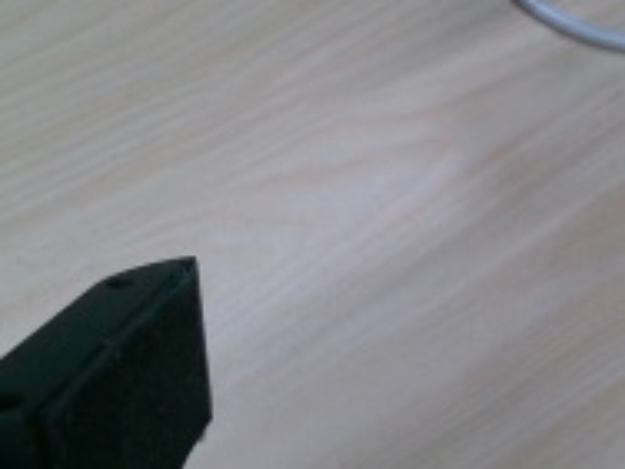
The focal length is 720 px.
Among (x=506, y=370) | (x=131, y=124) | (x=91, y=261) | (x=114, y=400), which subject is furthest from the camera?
(x=131, y=124)

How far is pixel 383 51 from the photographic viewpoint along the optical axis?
11.03 inches

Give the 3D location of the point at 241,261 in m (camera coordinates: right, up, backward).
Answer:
(-0.022, -0.009, -0.248)

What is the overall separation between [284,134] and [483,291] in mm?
92

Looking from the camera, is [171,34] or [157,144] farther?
[171,34]

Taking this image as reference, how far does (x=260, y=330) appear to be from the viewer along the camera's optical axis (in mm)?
236

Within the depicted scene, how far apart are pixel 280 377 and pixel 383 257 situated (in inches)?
2.03

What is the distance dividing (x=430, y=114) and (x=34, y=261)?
0.468 feet

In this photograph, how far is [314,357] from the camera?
229 mm

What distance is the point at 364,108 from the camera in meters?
0.27

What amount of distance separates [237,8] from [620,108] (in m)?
0.15

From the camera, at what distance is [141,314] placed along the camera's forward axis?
0.09m

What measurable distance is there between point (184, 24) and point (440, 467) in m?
0.19

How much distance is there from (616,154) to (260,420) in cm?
15.3

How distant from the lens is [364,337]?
0.23 m

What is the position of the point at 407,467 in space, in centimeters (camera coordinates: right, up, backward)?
(2.8, -6.9, -21.0)

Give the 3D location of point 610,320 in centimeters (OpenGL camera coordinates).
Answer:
(9.6, -2.8, -22.0)

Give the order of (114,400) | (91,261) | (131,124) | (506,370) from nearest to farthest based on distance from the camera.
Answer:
1. (114,400)
2. (506,370)
3. (91,261)
4. (131,124)

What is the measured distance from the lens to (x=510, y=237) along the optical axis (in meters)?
0.24

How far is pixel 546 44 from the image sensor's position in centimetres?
27.2

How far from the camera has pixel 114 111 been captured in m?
0.28

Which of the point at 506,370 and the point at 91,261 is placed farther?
the point at 91,261

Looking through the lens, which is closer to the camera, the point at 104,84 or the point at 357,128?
the point at 357,128
